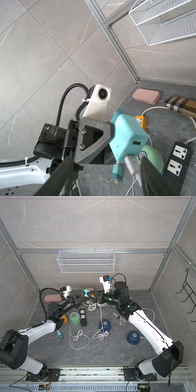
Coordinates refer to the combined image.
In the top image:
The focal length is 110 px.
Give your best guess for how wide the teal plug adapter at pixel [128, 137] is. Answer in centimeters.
I'd put it at 4.2 centimeters.
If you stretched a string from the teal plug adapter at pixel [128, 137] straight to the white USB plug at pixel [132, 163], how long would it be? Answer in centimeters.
Estimated: 2.5 centimeters.
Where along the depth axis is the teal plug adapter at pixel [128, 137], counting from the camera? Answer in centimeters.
11.1 centimeters from the camera.
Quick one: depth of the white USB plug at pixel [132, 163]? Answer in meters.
Close to 0.110 meters.
